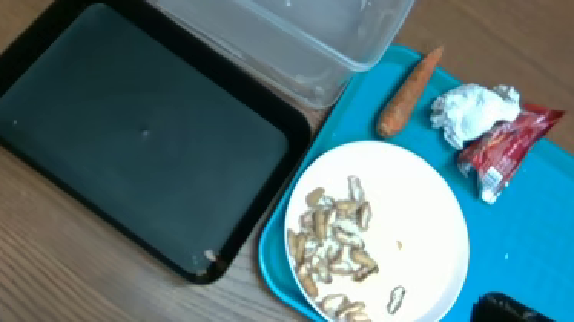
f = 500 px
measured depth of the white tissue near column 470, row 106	51.2 centimeters.
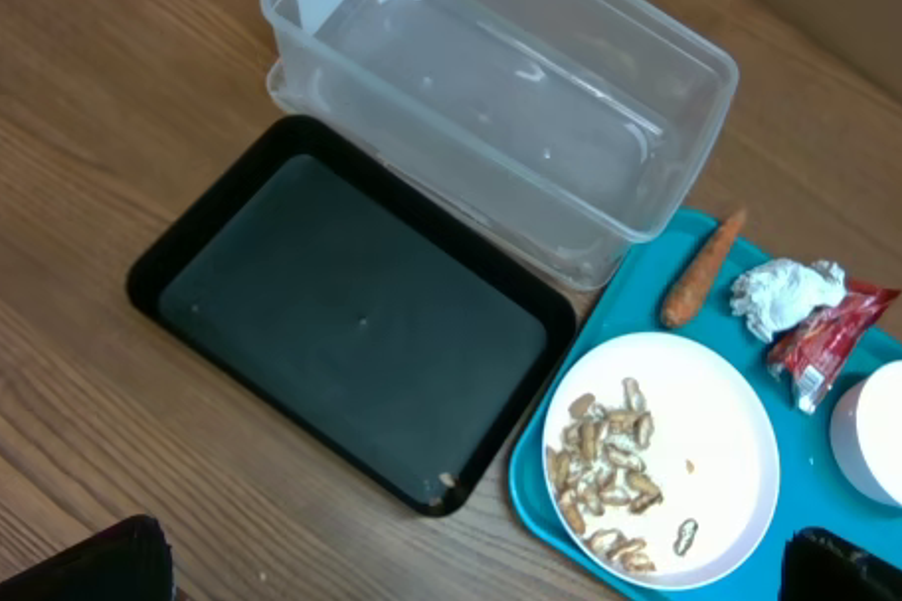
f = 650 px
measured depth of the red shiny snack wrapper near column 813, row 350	51.4 centimeters.
